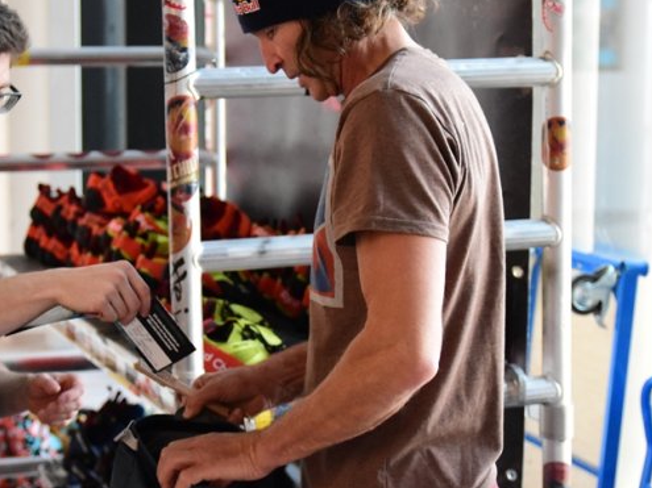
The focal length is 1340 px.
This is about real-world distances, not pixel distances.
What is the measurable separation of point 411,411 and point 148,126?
405 cm

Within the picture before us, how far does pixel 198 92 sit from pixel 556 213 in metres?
0.71

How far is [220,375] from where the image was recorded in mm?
1885

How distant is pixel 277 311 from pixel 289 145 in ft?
2.60

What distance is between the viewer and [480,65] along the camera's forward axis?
2288mm

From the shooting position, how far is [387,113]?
1.47 metres

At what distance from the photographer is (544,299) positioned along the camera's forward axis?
2.45 m

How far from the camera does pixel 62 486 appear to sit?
12.0ft

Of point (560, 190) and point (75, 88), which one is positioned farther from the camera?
point (75, 88)

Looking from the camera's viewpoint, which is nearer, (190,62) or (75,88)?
(190,62)

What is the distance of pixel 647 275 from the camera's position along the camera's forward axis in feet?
10.3

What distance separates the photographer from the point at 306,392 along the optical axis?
1.66m

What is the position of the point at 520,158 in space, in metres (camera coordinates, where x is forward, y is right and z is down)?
(2.53, 0.36, -0.16)

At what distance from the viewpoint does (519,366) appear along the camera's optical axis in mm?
2522

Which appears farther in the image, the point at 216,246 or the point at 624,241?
the point at 624,241

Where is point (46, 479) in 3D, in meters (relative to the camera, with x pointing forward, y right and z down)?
(3.98, -0.84, 0.71)

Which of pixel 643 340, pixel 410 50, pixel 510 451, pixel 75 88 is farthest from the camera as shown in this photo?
pixel 75 88

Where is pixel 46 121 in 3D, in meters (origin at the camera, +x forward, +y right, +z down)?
(8.29, -1.75, -0.77)

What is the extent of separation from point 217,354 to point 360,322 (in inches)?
37.0

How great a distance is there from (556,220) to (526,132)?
0.64ft

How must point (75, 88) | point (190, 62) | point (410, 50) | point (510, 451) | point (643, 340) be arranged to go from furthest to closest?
point (75, 88)
point (643, 340)
point (510, 451)
point (190, 62)
point (410, 50)

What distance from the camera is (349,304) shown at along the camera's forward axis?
62.5 inches

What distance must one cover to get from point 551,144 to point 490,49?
0.83ft
